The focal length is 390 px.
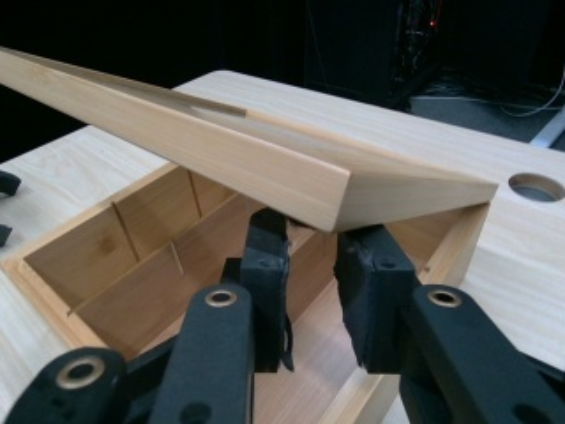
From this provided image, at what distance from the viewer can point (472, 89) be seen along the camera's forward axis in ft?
6.690

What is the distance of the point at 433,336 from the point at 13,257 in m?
0.270

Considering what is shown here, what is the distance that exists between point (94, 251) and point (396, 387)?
0.226 m

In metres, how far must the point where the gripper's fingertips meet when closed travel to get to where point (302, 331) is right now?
0.173

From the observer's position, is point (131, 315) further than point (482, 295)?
No

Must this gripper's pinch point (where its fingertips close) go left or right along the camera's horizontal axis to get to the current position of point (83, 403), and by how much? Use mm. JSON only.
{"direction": "left", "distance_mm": 34}

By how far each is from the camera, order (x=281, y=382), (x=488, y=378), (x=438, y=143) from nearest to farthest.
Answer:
(x=488, y=378) → (x=281, y=382) → (x=438, y=143)

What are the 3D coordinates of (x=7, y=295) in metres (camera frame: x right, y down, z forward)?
(-0.232, 0.071, 0.319)

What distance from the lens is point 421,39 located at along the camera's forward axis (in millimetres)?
1969

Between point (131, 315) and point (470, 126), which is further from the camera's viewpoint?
point (470, 126)

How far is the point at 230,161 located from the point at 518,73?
213.8 cm

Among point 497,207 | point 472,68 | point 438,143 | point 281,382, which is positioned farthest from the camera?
point 472,68

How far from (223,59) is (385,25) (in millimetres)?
719

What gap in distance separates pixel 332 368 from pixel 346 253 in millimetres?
185

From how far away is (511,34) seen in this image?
1.754 m

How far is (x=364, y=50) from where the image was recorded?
5.734ft

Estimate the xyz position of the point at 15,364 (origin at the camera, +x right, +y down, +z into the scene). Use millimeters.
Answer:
(-190, 109, 269)

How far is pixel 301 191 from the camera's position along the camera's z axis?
77 millimetres

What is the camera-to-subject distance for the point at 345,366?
0.810 ft

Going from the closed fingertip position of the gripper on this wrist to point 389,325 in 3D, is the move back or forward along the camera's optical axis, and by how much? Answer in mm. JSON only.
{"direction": "back", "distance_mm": 37}

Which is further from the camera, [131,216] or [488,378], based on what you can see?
[131,216]

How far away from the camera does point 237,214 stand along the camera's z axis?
28.8cm

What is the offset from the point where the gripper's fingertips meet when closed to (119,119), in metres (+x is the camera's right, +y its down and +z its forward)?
(-0.056, -0.034, 0.002)

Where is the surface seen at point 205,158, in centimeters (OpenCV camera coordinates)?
(-1.8, -1.3, 9.0)

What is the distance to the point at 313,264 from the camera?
0.856 feet

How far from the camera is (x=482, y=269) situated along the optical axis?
1.004 ft

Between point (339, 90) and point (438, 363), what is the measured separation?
6.551 feet
